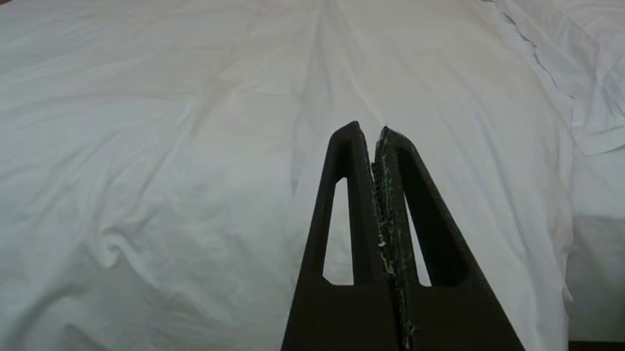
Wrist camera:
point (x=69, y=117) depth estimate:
0.738m
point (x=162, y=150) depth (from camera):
0.677m
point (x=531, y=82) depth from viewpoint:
0.642m
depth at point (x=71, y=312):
0.645m
